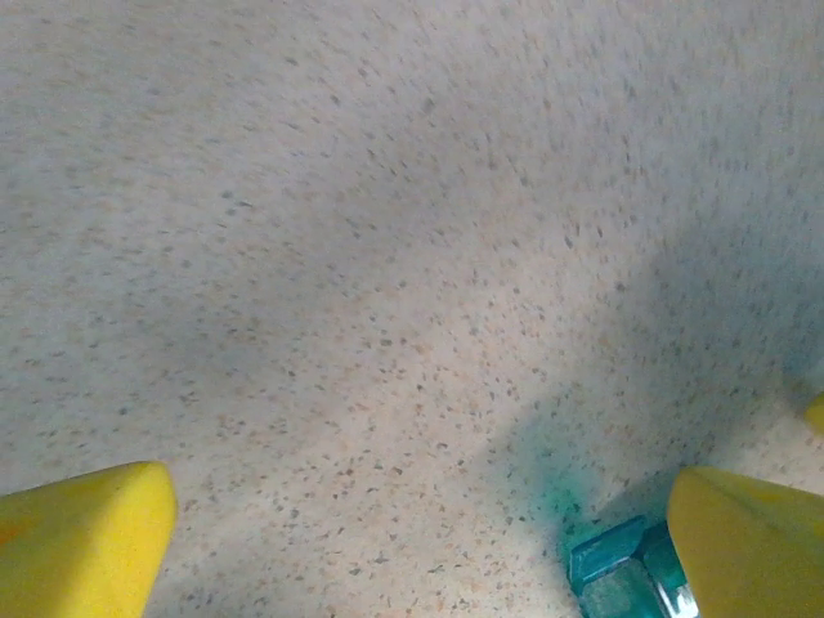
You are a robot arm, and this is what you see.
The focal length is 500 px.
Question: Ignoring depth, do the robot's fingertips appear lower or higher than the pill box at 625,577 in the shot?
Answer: higher

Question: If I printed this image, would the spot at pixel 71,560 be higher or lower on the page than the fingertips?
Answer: lower

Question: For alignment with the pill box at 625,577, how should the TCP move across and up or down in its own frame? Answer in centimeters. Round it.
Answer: 8 to the right and 11 down

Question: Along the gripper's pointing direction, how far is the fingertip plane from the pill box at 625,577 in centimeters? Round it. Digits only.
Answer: 6

